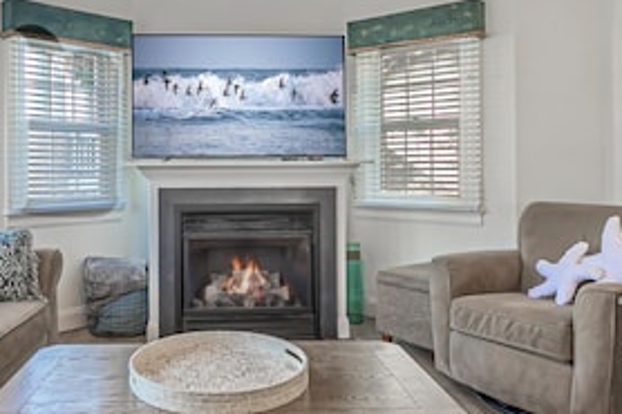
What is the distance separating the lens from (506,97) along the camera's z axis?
3730mm

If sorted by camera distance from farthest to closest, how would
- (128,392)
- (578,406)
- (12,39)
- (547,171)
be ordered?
(547,171), (12,39), (578,406), (128,392)

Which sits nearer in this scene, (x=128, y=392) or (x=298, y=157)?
(x=128, y=392)

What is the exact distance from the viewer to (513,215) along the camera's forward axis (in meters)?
3.76

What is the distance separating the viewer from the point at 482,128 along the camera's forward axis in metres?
3.81

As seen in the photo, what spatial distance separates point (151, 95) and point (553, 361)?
9.05 ft

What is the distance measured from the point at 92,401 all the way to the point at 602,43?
3.58 metres

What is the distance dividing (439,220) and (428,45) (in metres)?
1.16

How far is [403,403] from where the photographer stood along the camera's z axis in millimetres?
1569

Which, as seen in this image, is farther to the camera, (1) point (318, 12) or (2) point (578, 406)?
(1) point (318, 12)

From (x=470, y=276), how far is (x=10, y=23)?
298 cm

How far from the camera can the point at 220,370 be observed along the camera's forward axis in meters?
1.66

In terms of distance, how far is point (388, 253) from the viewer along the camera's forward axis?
13.7 ft

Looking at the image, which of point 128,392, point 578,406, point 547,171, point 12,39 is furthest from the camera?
point 547,171

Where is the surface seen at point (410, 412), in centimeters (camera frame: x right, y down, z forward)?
(22, 50, 151)

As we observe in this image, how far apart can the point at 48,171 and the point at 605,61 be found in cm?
355

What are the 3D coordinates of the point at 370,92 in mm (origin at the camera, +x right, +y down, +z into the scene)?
(383, -830, 4100)

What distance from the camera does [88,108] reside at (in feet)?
12.0

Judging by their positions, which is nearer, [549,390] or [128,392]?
[128,392]

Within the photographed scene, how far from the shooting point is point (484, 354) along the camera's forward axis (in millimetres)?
2836

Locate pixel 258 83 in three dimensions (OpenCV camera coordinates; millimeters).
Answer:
(-392, -867, 3871)

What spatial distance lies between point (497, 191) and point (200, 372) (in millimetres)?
2676

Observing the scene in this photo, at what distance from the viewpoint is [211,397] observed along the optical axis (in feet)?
4.66
